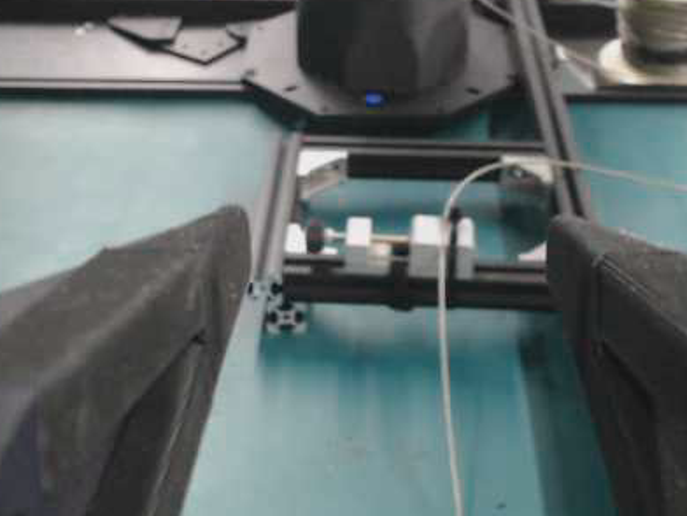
**Question:** Which would the camera see as farther away: the spot at [587, 162] or the spot at [449, 334]?
**Answer:** The spot at [587, 162].

**Question:** how far away is the spot at [347, 0] from the camera in this shot
Roughly is fine.
**Answer:** 0.75 m.

**Question:** Find the depth of the spot at [104, 237]. Roughly is fine.
**Answer:** 0.66 m.

**Question:** Looking at this photo, what's the depth of the spot at [132, 379]? Roughly is fine.
**Answer:** 0.11 m.

**Question:** From the camera, how far is the spot at [135, 274]? Roughly is fine.
**Answer:** 0.13 m.

**Question:** Is distance camera to the spot at [623, 423] smaller than 0.09 m?
**Answer:** No.

**Question:** What's the straight distance from the spot at [449, 334] over to the spot at [347, 0]? Roughly is fine.
**Answer:** 0.27 m.

